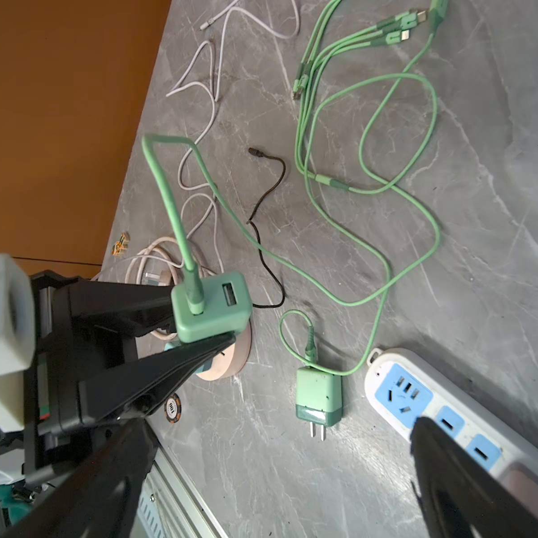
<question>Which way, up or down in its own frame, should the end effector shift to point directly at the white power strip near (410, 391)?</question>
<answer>down</answer>
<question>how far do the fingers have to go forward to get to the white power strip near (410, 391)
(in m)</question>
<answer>0.108 metres</answer>
